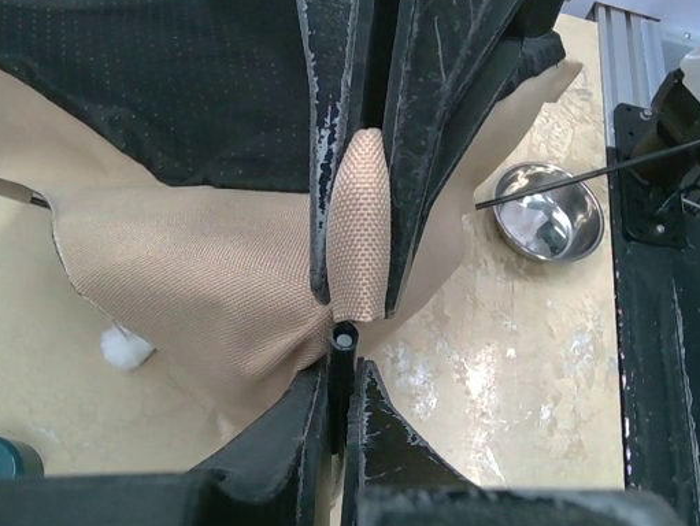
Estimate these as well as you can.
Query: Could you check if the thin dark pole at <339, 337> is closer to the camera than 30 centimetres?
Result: Yep
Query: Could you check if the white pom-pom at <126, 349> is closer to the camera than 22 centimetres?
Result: Nope
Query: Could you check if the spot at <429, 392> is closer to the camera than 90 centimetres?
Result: Yep
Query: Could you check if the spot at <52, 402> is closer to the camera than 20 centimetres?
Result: Nope
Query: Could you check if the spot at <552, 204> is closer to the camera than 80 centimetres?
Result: Yep
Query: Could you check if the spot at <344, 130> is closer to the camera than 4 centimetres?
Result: Nope
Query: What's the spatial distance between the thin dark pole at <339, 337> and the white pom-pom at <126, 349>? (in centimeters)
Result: approx 37.9 centimetres
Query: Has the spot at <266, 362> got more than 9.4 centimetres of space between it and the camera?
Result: Yep
